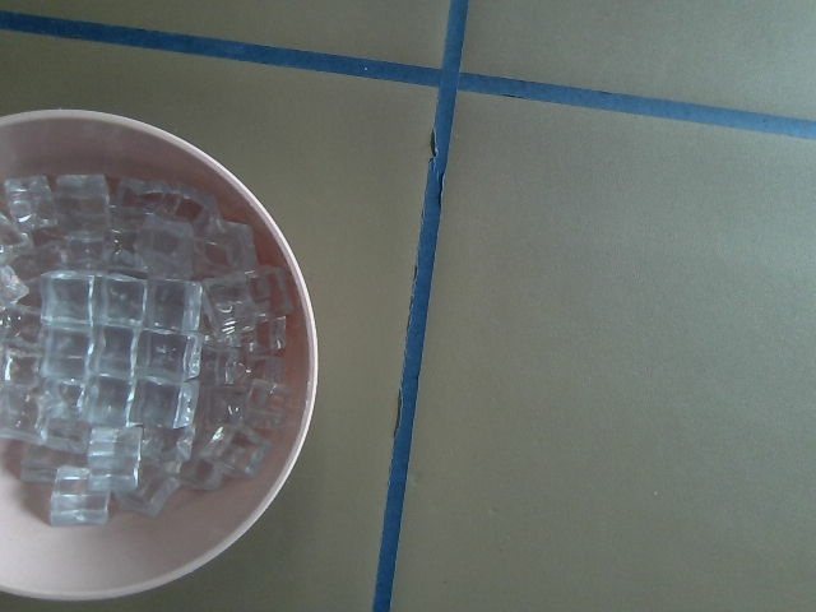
Going by the picture, should the large pink bowl at <134, 553> be shifted left or right to make it more off-centre?
Answer:
Left
The ice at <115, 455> gets reached by a sideways scan starting at the image centre if the scan goes which way, left or right?
Answer:
Left
